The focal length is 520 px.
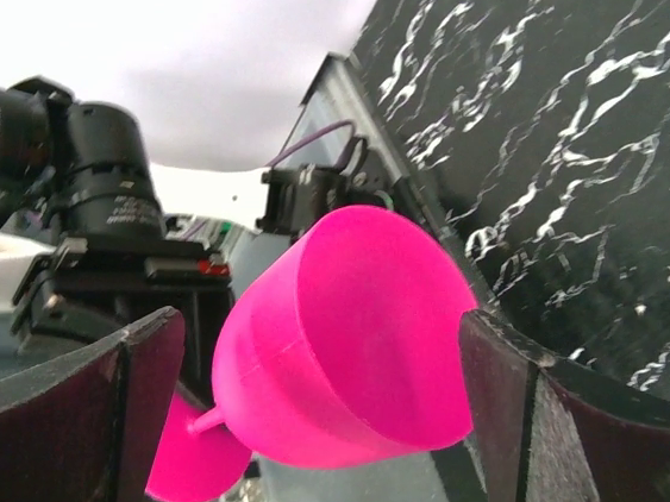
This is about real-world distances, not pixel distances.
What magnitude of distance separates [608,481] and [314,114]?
75.6cm

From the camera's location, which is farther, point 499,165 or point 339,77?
point 339,77

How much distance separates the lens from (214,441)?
0.879ft

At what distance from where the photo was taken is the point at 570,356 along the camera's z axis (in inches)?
14.95

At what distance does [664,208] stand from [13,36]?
69.8 cm

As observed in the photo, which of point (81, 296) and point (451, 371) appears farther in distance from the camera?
point (81, 296)

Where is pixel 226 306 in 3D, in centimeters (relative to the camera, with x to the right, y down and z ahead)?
(-6.1, 3.2, 29.4)

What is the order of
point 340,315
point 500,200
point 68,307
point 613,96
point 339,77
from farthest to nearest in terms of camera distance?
point 339,77 → point 500,200 → point 613,96 → point 68,307 → point 340,315

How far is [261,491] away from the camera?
0.800m

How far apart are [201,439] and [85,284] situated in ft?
0.318

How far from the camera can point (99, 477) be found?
9.6 centimetres

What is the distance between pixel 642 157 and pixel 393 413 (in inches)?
12.10

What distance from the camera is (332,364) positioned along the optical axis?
5.36 inches

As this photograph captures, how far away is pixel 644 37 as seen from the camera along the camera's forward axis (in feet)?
1.173

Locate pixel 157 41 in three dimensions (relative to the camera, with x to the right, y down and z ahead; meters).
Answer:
(-0.227, -0.269, 0.665)

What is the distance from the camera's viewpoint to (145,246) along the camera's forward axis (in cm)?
26.9

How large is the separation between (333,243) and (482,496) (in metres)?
0.371

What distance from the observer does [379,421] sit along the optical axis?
137 mm

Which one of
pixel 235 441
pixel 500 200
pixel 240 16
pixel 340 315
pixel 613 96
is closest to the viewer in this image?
pixel 340 315

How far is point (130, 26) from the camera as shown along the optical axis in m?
0.643

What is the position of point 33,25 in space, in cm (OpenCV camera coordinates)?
(-35.4, -26.5, 61.2)

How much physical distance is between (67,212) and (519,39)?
0.392 meters

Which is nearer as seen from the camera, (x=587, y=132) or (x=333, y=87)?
(x=587, y=132)
